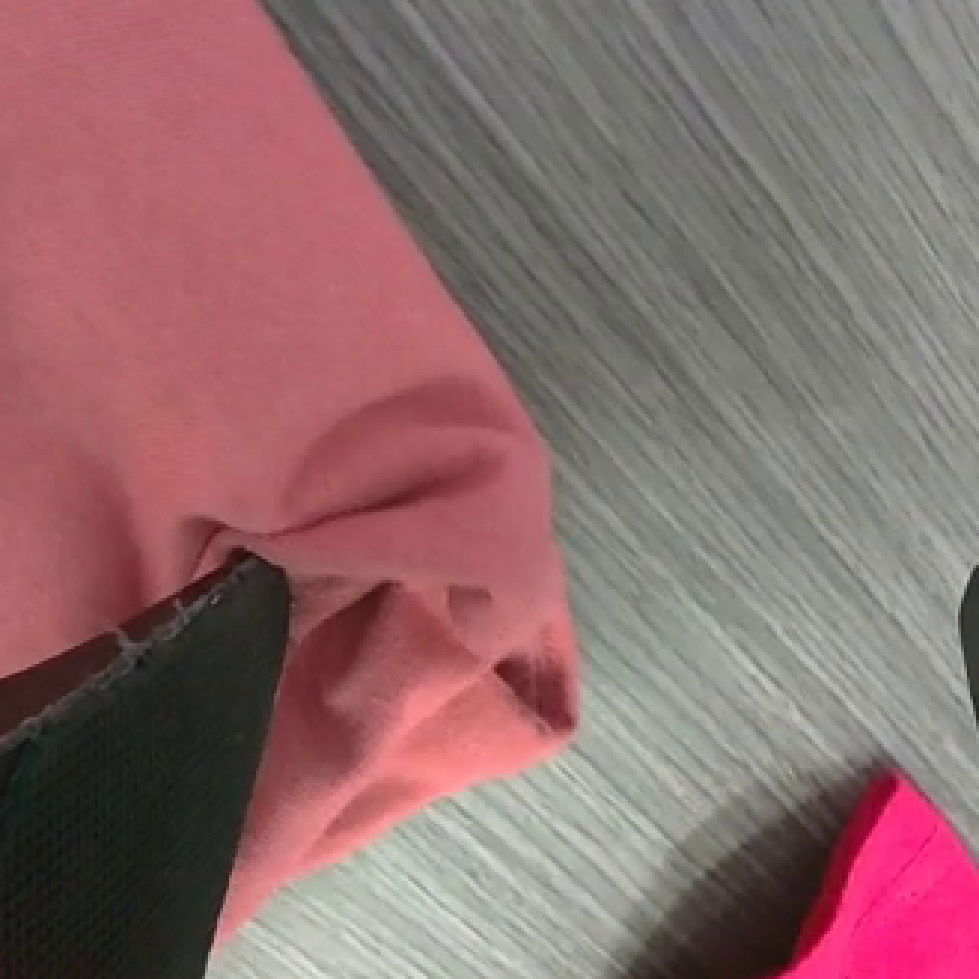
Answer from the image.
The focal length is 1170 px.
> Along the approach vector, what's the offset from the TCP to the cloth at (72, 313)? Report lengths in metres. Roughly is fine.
Around 0.02 metres.
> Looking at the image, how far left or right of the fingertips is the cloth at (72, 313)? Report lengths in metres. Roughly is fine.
Left by 0.07 metres.
